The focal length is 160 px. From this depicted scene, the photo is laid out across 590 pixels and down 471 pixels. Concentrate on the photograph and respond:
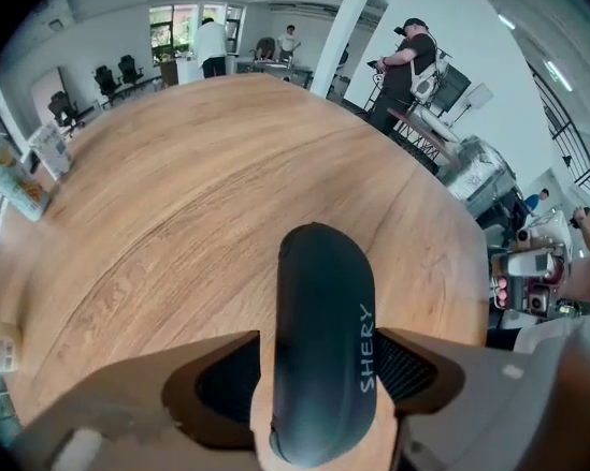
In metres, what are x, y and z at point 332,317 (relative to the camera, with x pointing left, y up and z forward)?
(-0.021, -0.046, 0.084)

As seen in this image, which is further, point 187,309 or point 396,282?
point 396,282

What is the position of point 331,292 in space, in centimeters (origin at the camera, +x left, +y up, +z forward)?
(-2.1, -3.4, 9.0)

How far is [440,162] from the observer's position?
1.874 metres

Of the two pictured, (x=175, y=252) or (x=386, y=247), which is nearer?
(x=175, y=252)

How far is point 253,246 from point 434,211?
0.342 meters

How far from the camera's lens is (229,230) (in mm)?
157

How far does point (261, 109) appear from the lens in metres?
0.304

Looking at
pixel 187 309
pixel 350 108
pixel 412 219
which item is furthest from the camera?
pixel 350 108

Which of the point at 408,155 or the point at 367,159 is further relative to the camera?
the point at 408,155

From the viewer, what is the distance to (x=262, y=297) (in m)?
0.131

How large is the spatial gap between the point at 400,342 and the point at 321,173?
0.221 m

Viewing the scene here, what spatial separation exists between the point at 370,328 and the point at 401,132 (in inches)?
127.03

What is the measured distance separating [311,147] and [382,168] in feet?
0.471

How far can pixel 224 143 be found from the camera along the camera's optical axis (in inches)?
8.78

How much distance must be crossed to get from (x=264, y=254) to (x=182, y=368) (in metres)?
0.109

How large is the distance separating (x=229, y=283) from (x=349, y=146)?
1.046ft

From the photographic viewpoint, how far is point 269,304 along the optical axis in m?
0.129

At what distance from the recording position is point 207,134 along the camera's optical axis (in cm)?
22.9

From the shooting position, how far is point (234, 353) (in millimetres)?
73

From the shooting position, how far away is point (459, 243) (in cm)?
23.5

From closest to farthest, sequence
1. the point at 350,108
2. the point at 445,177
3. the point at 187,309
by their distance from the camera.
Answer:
the point at 187,309 < the point at 445,177 < the point at 350,108

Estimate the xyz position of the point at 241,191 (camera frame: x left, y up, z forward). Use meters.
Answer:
(0.062, 0.051, 0.183)
